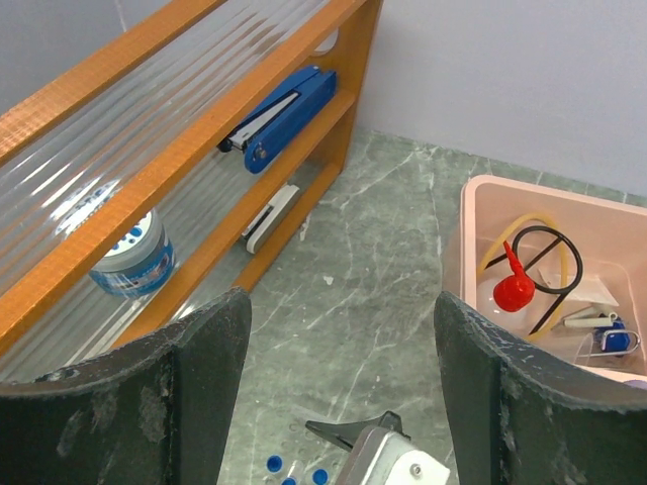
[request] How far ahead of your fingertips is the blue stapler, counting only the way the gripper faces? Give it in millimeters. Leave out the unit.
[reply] 268
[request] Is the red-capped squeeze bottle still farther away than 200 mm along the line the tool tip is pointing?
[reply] no
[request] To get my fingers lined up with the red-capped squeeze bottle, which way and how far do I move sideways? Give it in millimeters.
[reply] right by 150
